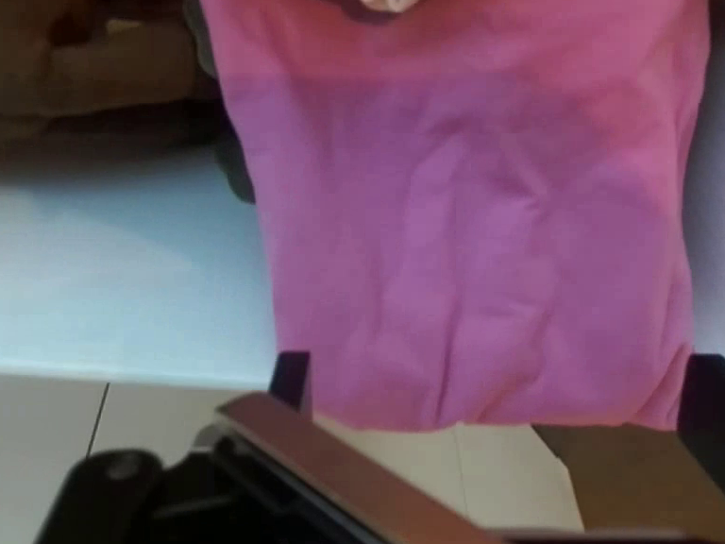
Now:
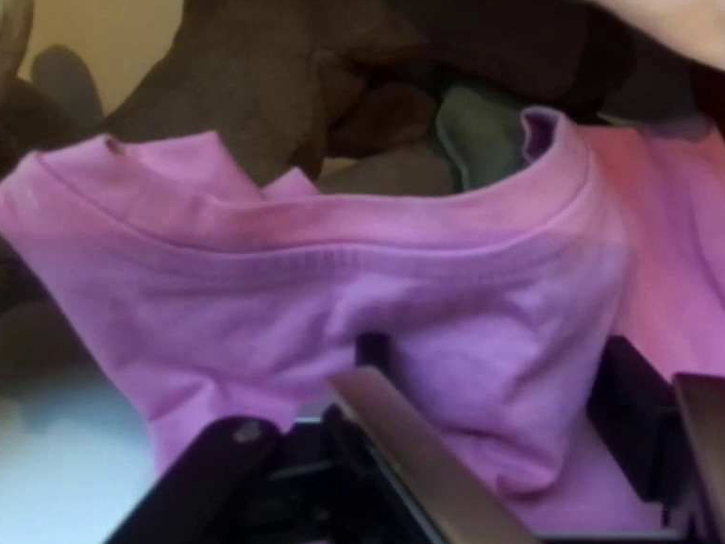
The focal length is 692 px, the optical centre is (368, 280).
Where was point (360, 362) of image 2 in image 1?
moved
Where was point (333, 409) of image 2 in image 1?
on the gripper
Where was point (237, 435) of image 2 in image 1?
on the gripper
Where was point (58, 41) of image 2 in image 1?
out of view
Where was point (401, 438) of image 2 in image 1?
on the gripper
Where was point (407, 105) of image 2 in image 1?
out of view
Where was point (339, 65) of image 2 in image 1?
out of view
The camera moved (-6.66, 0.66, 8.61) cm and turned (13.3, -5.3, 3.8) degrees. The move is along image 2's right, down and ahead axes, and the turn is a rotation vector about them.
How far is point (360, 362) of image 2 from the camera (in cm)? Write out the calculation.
Match in image 1: it moved, so can't triangulate
Estimated depth ≈ 14.6 cm
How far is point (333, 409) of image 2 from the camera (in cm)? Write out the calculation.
Match in image 1: it moves with the camera, so can't triangulate
Estimated depth ≈ 12.3 cm
